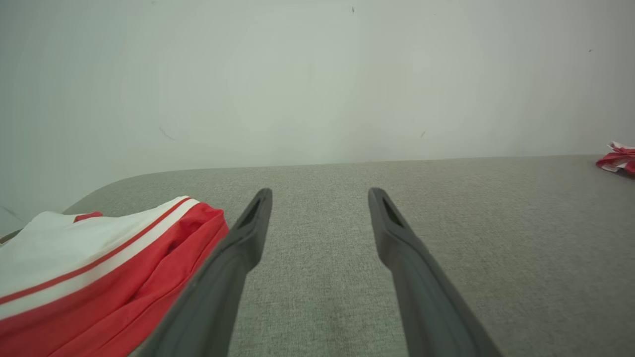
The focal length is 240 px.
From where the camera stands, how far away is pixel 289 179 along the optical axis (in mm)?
330

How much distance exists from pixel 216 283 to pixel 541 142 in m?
0.788

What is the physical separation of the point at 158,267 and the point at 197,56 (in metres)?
0.399

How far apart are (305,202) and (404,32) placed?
1.278ft

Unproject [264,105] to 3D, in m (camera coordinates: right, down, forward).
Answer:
(-0.101, -0.133, 0.482)

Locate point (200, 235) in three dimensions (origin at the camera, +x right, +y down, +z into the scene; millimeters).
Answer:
(-91, 50, 190)

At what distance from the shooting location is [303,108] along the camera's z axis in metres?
0.491

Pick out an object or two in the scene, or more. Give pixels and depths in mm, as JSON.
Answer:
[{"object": "plain pale wall", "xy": [317, 74], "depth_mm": 465}]

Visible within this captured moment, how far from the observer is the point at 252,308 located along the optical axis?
6.30 inches

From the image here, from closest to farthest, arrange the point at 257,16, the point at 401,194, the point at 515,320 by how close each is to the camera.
the point at 515,320, the point at 401,194, the point at 257,16

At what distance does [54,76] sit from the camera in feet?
1.386

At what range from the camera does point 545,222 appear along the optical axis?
0.228m

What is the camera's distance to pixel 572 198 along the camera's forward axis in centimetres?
26.9

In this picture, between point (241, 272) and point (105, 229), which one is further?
point (105, 229)

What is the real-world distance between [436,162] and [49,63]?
0.715 metres

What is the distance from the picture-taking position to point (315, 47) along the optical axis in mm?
446

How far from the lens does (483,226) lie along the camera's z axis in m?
0.225

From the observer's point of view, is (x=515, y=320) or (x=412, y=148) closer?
(x=515, y=320)
